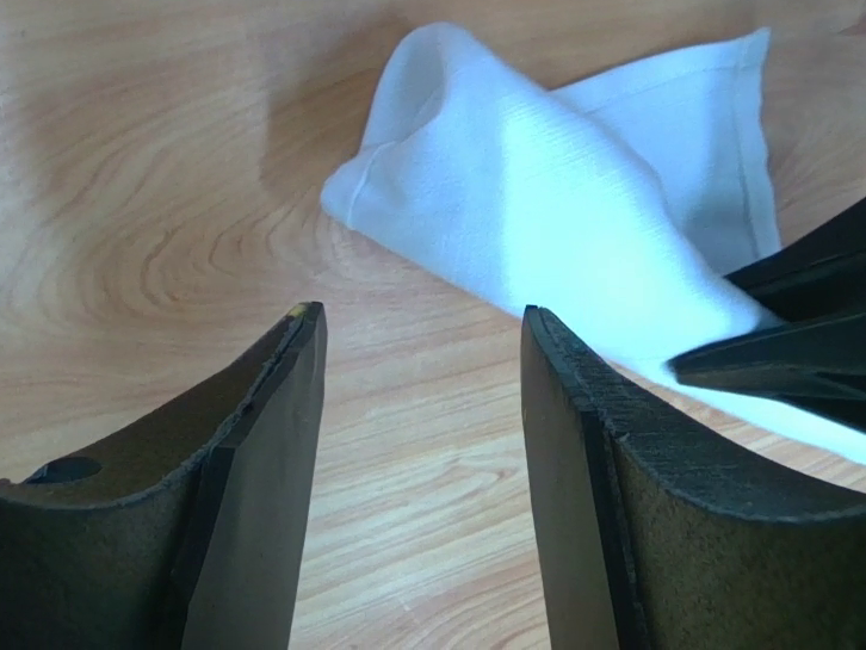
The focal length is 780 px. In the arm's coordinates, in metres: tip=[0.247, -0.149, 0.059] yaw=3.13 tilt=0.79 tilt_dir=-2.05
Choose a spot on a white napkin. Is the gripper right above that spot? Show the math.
White napkin: pixel (573, 198)
Going straight down, the gripper lands at: (336, 264)
Offset right in the image ≈ 0.053 m
Offset up in the image ≈ 0.019 m
Image right, in the arm's axes = (cos(yaw), sin(yaw)) = (cos(3.13), sin(3.13)) = (-1.000, 0.012)
Image up, in the arm's axes = (-sin(yaw), cos(yaw)) = (-0.012, -1.000)
Move = offset right × image right + offset up × image up = 0.053 × (-1.000, 0.012) + 0.019 × (-0.012, -1.000) = (-0.053, -0.018) m
Goal = tip + move = (0.247, -0.149) + (-0.053, -0.018) = (0.194, -0.167) m
Length of the move = √((-0.053)² + (-0.018)²) = 0.056 m
Lined up (within 0.02 m)? 0.056 ≥ 0.02, so no
